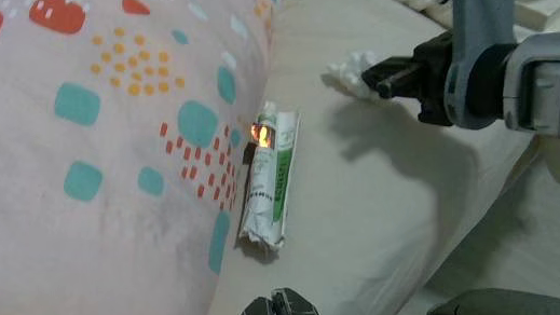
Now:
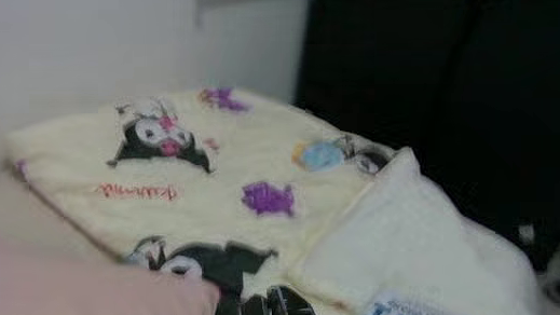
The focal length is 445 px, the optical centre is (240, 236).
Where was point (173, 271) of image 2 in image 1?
out of view
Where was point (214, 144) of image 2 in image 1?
out of view
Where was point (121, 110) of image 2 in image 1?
out of view
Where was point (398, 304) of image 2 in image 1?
out of view
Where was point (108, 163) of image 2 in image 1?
out of view
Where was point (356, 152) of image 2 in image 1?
out of view
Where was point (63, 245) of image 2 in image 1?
out of view
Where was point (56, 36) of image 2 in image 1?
out of view
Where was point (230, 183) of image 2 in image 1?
out of view
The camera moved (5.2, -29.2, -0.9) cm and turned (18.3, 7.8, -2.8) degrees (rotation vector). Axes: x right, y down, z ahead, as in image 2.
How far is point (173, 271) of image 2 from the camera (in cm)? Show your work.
Match in image 1: out of view, so can't triangulate
Estimated depth ≈ 67.8 cm
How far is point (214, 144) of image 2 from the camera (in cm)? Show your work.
Match in image 1: out of view, so can't triangulate
Estimated depth ≈ 101.7 cm
